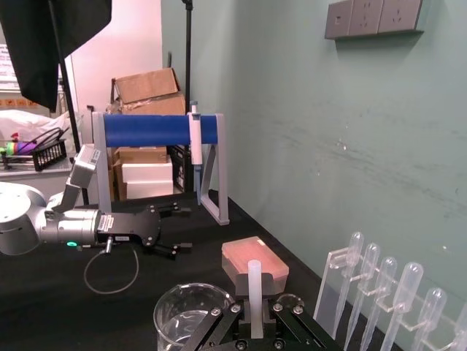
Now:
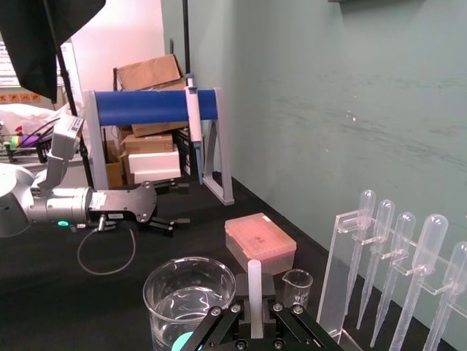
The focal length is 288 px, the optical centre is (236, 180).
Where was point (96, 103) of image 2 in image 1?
[104, 126]
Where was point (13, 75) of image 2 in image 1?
[11, 81]
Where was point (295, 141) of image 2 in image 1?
[288, 163]
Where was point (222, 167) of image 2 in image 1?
[220, 188]
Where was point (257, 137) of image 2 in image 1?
[251, 155]
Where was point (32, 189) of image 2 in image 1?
[46, 212]
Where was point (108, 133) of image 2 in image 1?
hidden
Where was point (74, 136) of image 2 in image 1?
[93, 168]
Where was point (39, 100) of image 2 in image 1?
[36, 106]
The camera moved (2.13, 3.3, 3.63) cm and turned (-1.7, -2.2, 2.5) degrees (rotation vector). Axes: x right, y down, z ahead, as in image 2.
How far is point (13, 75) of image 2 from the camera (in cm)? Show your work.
Same point in image 1: (11, 81)
Lens distortion: small
Corrected for the turn = (11, 81) rotated by (1.7, 2.2, -2.5) degrees = (22, 84)
Parallax in x = 22 - 13 = 9 px, too small to triangulate
Depth by eye ~ 156.4 cm
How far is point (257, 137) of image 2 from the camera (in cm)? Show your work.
Same point in image 1: (251, 155)
Lens distortion: small
Corrected for the turn = (251, 155) rotated by (1.7, 2.2, -2.5) degrees = (261, 145)
Parallax in y = 145 - 137 = 8 px, too small to triangulate
Depth by eye ~ 128.0 cm
